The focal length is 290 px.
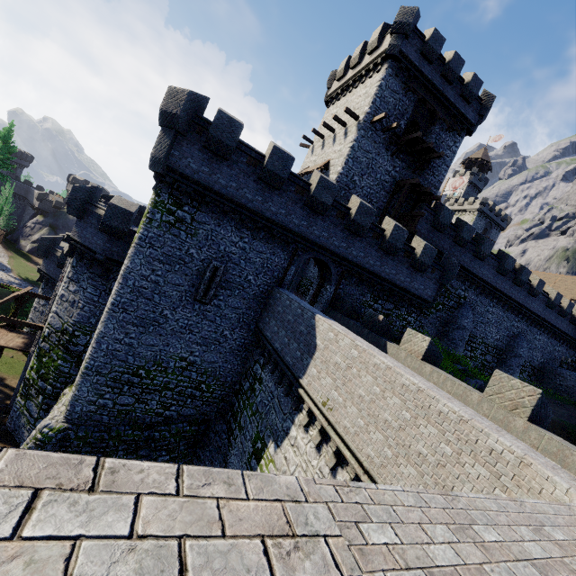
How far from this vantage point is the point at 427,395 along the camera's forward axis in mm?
6664

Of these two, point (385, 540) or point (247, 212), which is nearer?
point (385, 540)

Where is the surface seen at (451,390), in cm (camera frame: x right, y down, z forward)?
(578, 362, 1020)

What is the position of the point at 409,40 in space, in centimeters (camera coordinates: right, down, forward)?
(906, -1842, 2139)

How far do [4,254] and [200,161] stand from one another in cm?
5736

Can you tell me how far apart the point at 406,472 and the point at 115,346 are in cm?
1450

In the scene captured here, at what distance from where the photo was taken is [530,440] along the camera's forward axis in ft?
26.0

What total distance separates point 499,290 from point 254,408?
2719 cm

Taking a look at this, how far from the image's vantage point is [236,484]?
1593 millimetres

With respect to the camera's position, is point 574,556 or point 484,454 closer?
point 574,556

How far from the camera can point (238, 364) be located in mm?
17766

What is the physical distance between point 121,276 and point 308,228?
10348 millimetres

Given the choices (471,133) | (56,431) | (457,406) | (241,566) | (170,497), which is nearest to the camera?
(241,566)

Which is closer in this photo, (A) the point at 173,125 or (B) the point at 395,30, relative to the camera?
(A) the point at 173,125

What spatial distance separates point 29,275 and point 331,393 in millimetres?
57455

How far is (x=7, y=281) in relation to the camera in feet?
136

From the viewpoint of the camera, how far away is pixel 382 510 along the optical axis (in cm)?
191

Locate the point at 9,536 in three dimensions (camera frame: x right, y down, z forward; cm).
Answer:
(-94, 84, 97)

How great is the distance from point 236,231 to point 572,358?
4713 cm

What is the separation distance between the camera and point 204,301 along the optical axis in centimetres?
1595

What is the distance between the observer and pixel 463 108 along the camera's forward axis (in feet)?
80.1

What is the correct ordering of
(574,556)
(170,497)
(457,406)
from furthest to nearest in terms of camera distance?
(457,406) → (574,556) → (170,497)

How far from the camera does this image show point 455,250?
25.3 m
